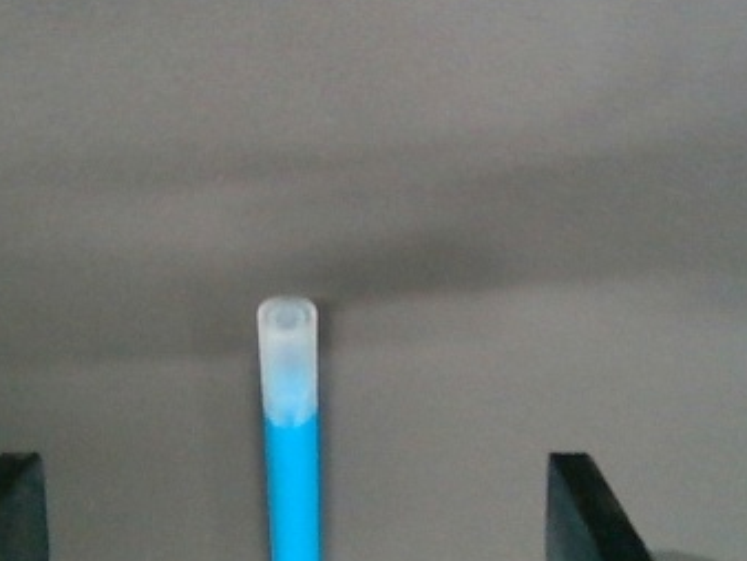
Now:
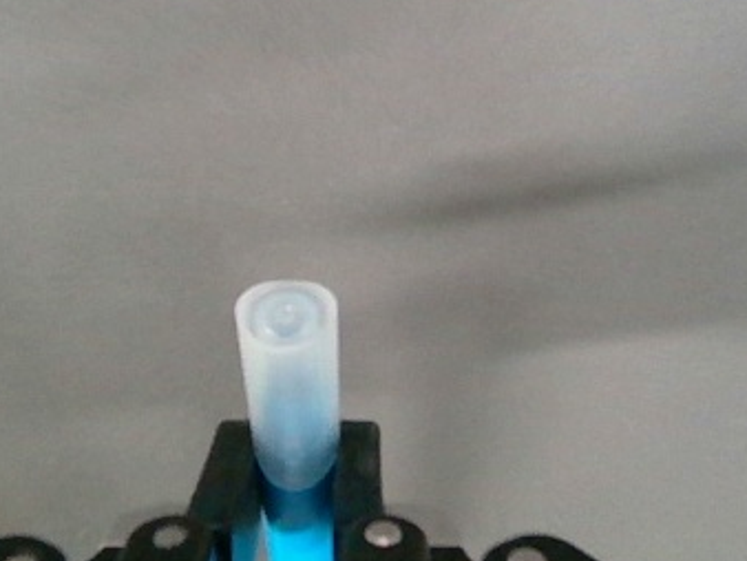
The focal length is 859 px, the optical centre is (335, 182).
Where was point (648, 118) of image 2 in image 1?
[545, 121]
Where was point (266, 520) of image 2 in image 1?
moved
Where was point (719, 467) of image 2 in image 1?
[581, 433]
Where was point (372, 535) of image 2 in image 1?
on the gripper
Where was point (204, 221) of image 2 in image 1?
[137, 188]
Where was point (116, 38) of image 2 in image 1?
[69, 10]
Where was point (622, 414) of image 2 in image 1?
[501, 383]
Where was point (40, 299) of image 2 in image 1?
out of view
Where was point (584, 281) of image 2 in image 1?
[479, 262]
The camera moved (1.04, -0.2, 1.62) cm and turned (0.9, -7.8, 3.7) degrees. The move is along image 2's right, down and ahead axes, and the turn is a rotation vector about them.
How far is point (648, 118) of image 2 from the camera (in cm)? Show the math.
Same point in image 1: (545, 121)
Lens distortion: small
Without the rotation = (545, 121) rotated by (-0.9, 7.8, -3.7) degrees = (669, 114)
Parallax in x = 669 - 648 = 21 px
Pixels from centre = 669 - 335 = 334 px
Depth = (focal length · move right - pixels from centre · move ahead) / parallax = (859 · 1.04 - 334 · 1.62) / 21 = (893.36 - 541.08) / 21 = 352.28 / 21 = 16.8 cm
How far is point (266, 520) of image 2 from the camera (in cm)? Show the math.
Same point in image 1: it moved, so can't triangulate
Depth by eye ≈ 15.5 cm
